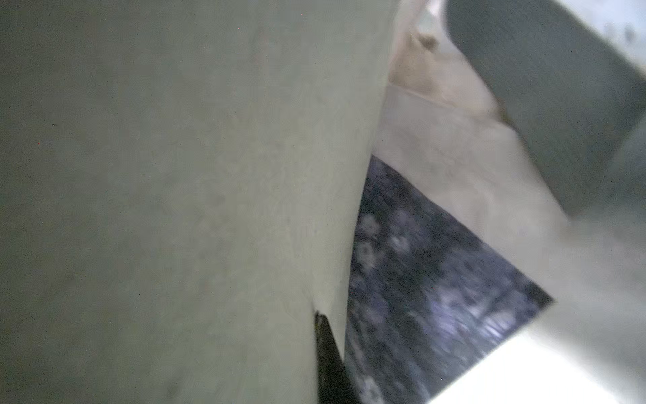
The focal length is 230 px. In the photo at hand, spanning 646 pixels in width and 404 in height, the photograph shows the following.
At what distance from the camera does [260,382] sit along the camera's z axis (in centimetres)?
7.9

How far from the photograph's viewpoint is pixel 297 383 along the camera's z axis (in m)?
0.067

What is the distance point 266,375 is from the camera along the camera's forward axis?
0.079 metres

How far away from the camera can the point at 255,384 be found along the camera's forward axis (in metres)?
0.078

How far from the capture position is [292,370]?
6.6 cm

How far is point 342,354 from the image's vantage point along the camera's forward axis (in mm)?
164

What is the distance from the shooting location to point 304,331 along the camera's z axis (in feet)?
0.290

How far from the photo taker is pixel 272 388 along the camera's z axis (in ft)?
0.195
